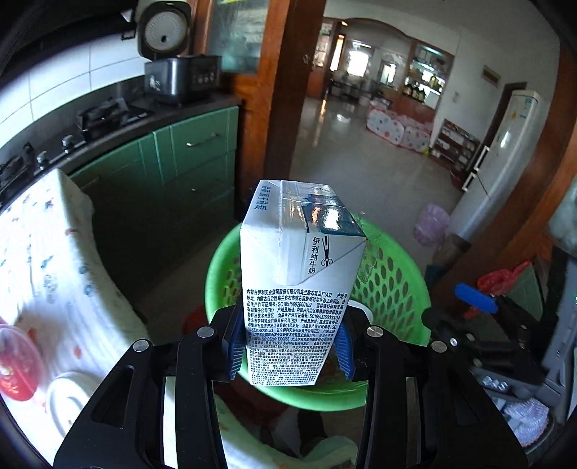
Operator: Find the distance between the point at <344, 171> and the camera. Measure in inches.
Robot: I'd say 81.0 in.
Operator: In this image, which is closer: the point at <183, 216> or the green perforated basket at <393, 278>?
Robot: The green perforated basket at <393, 278> is in front.
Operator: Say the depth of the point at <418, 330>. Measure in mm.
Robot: Its depth is about 213 mm.
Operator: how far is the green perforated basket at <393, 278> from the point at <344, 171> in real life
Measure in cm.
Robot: I'd say 191.7 cm.
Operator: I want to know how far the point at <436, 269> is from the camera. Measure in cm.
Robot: The point at <436, 269> sits about 124.4 cm away.
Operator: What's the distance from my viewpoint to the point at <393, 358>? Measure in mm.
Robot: Approximately 61 mm.
